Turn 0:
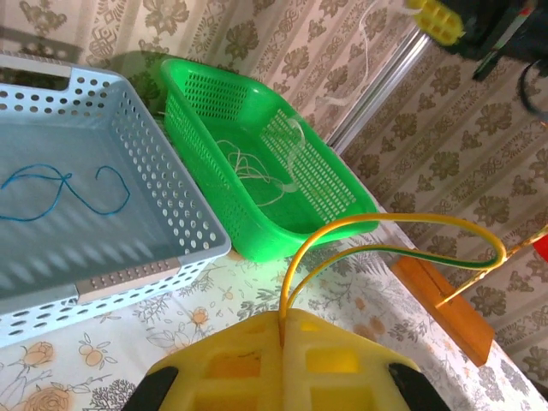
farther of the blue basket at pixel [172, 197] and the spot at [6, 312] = blue basket at pixel [172, 197]
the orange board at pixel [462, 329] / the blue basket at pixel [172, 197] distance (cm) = 53.6
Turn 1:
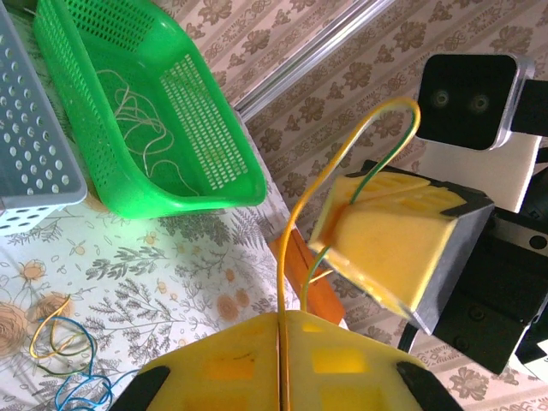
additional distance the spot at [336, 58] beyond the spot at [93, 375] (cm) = 52.7
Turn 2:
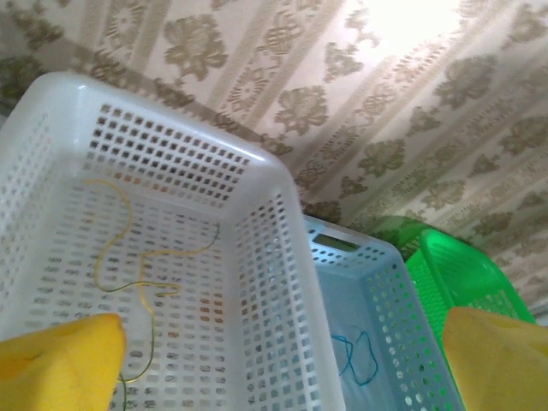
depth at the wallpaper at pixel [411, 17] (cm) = 33.8
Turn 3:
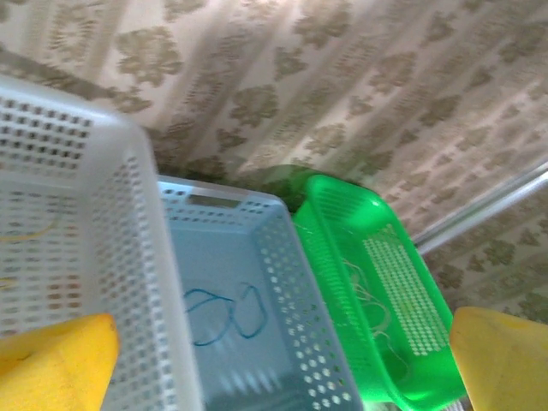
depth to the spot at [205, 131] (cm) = 45.5
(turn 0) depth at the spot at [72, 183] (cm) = 37.5
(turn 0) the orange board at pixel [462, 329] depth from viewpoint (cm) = 57.9
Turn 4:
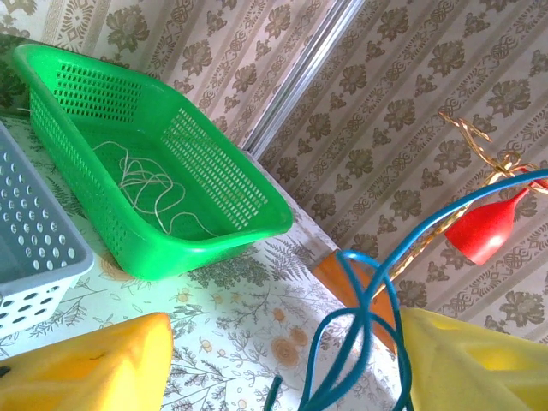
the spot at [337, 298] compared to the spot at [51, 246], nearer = spot at [51, 246]
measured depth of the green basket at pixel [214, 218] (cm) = 53.0
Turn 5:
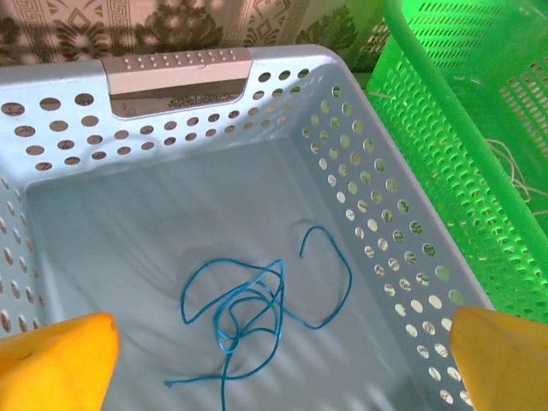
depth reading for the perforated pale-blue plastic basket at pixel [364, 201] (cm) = 23.0
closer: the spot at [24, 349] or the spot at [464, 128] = spot at [24, 349]
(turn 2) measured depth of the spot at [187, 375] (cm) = 29.7
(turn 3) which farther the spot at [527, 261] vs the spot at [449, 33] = spot at [527, 261]
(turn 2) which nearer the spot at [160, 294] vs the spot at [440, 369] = spot at [160, 294]
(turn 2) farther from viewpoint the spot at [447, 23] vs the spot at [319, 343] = spot at [447, 23]
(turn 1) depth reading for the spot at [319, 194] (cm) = 83.7
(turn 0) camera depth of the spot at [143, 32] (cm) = 48.6
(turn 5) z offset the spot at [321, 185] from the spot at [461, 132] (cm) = 4.7
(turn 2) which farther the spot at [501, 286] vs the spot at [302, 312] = spot at [501, 286]
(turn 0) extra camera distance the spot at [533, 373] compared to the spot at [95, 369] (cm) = 39.3
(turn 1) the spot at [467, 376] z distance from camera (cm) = 67.5
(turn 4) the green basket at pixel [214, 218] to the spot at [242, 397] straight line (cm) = 27.1
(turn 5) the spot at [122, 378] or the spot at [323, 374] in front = spot at [122, 378]
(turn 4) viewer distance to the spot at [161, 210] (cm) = 46.4
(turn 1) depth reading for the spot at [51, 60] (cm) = 39.8
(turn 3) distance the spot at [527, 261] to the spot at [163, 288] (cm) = 84.9
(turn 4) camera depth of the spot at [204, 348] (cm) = 34.9
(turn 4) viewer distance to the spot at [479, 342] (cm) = 7.1
